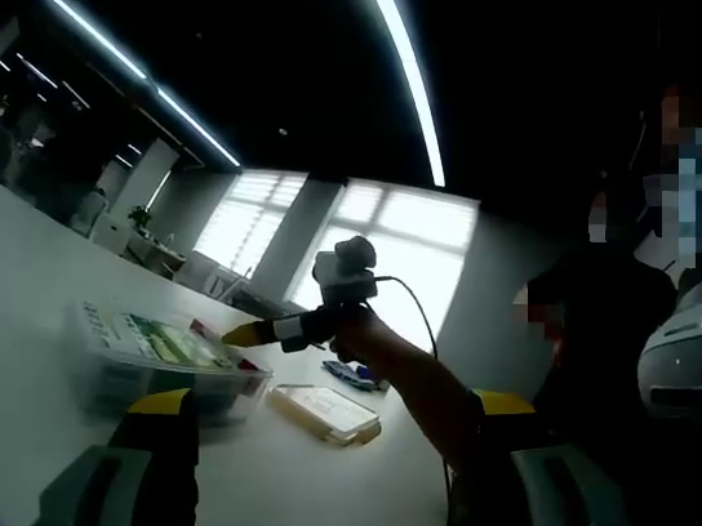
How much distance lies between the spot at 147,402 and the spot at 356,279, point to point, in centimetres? around 25.8 cm
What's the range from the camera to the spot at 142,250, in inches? around 109.4 in
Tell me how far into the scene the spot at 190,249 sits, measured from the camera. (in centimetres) around 412.2 cm
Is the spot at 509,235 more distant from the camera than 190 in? no
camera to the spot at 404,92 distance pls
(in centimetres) around 211.6 cm
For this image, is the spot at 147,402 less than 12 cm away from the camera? yes
